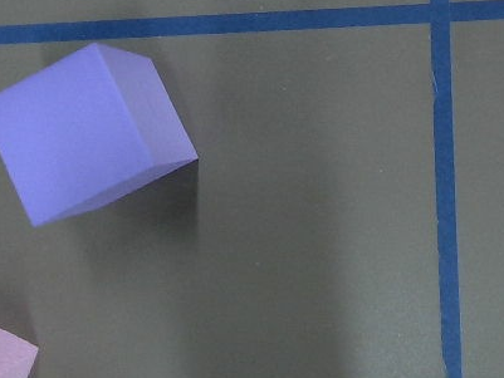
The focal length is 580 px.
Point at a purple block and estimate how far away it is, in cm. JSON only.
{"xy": [86, 132], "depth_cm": 25.7}
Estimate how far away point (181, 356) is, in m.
0.319
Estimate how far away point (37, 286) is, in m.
0.322
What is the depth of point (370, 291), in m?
0.313
